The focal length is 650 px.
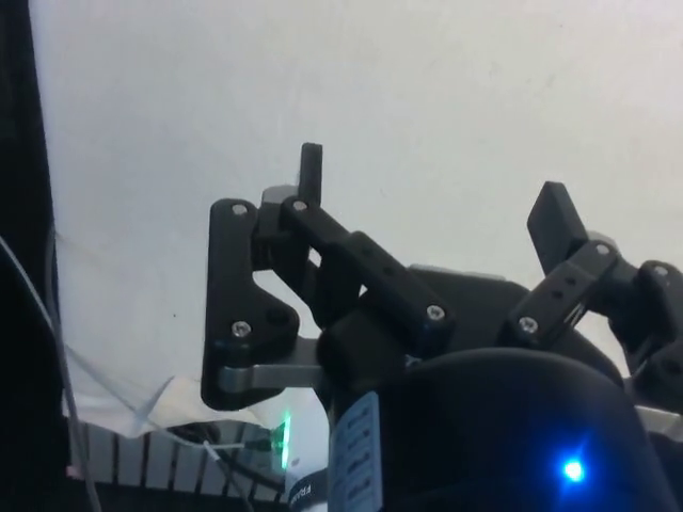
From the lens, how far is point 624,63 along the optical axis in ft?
1.714

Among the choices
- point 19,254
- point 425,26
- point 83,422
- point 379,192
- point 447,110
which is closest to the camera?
point 425,26

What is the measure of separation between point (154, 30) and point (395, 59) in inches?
7.48

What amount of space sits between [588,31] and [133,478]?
2.700 ft

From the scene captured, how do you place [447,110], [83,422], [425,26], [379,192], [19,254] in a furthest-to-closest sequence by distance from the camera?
[83,422]
[19,254]
[379,192]
[447,110]
[425,26]

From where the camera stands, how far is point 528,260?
66.2cm

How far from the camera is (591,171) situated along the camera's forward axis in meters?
0.591

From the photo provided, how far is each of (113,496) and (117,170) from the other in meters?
0.567

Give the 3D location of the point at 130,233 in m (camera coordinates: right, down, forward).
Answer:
(-0.211, -0.034, 0.645)

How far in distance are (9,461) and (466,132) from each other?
77.7cm

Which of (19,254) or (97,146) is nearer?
(97,146)

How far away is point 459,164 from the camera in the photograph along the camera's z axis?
58.8 cm

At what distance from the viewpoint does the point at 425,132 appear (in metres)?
0.566

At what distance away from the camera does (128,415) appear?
829 millimetres

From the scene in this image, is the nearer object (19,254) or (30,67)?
(30,67)

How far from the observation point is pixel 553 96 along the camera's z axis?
543 mm

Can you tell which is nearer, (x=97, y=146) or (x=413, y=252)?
(x=97, y=146)

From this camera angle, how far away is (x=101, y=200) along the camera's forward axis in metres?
0.619

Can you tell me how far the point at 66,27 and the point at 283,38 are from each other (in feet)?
0.549

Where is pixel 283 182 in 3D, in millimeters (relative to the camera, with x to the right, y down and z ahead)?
(-56, -78, 601)

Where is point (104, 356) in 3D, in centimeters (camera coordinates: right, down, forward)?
(-28.2, 10.6, 76.9)

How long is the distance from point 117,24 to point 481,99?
296mm

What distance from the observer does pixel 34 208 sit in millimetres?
626
